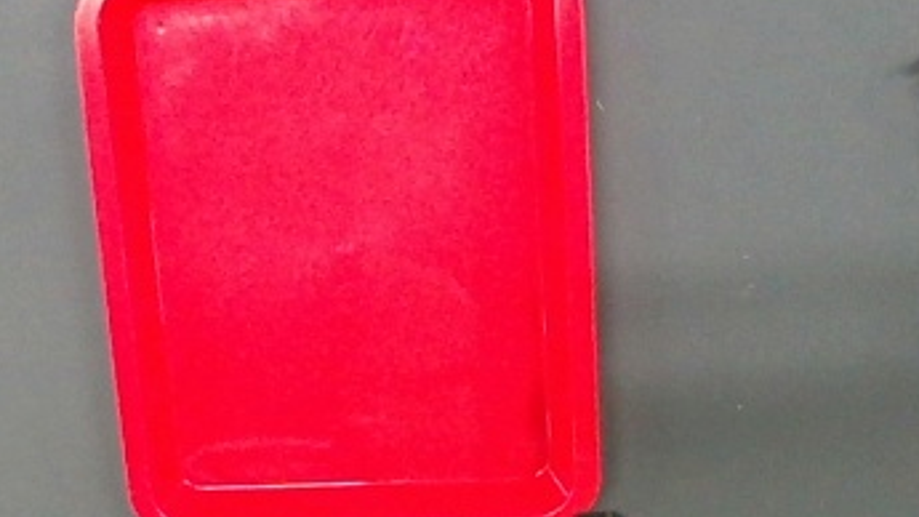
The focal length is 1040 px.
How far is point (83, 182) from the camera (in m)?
0.582
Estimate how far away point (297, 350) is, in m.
0.587
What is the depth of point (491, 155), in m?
0.562
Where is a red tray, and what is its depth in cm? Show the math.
Location: (339, 153)
Endpoints: (102, 253), (589, 228)
Size in pixels = √((589 − 102)² + (253 − 228)²) = 488 px
Actual size ≈ 26.4 cm
Distance = focal length × actual size / size in pixels = 1040 × 26.4 / 488 = 56.3 cm
